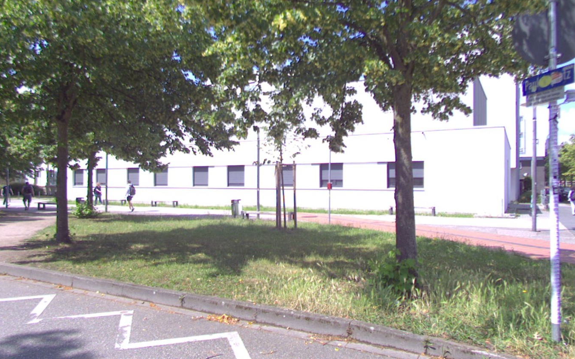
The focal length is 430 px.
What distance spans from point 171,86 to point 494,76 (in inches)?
239

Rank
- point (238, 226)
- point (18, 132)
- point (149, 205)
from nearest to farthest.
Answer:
point (238, 226)
point (18, 132)
point (149, 205)

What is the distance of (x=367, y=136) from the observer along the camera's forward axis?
83.0 feet

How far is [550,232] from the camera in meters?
13.7

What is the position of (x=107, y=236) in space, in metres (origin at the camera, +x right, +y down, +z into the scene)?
(-4.88, 1.50, 11.27)

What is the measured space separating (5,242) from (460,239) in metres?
10.4

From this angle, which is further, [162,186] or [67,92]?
[162,186]

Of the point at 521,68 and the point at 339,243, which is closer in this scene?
the point at 521,68

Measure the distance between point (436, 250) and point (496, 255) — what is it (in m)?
1.15

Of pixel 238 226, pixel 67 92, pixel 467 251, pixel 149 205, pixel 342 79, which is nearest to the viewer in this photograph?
pixel 342 79

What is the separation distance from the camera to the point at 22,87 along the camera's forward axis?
30.5 ft

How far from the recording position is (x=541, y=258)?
27.6 feet

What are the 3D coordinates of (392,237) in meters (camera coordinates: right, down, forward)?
(2.77, 1.50, 11.51)

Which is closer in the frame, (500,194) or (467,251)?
(467,251)

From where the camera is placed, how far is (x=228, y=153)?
35.5 feet

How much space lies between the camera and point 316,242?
10.3 meters

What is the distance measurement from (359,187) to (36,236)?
18.1 meters

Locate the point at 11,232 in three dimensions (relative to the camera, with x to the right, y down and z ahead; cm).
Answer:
(-835, 158, 1247)

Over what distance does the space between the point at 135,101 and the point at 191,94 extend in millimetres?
3093

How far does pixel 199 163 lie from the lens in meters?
31.2

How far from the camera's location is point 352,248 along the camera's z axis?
9380mm

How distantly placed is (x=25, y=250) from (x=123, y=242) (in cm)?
195

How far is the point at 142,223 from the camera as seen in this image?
16.0m
